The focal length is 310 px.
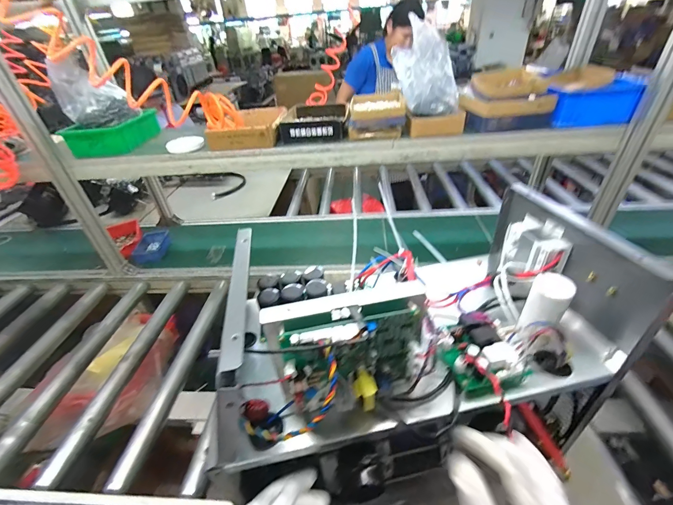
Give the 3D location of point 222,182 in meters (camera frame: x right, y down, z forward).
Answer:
(-0.654, -0.400, 1.779)

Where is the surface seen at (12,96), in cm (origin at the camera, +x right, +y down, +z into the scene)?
(-75.1, -36.1, 71.6)

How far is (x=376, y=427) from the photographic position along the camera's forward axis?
36.1cm

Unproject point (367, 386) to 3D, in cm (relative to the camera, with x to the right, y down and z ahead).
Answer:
(3.5, 15.0, 34.7)

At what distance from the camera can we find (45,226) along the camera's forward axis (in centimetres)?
151.6

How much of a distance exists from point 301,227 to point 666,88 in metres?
1.079

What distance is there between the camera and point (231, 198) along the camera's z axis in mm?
1652

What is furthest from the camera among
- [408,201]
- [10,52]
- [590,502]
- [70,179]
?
[408,201]

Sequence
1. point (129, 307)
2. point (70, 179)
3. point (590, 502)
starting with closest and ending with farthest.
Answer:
point (590, 502) < point (70, 179) < point (129, 307)

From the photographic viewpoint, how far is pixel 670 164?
5.466 ft

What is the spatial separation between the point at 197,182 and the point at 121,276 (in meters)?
0.852

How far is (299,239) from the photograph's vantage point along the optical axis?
1247mm

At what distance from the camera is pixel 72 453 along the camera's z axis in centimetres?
66.3

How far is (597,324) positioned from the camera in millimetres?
435

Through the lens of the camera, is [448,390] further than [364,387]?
Yes

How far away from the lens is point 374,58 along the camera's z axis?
1782 mm

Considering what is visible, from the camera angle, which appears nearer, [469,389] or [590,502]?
[469,389]

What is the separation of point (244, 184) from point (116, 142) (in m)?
0.801

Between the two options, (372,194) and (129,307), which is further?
(372,194)

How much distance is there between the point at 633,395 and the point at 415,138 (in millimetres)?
752

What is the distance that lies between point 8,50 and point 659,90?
2095 millimetres

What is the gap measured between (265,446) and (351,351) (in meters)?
0.149

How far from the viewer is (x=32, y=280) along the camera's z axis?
45.88 inches
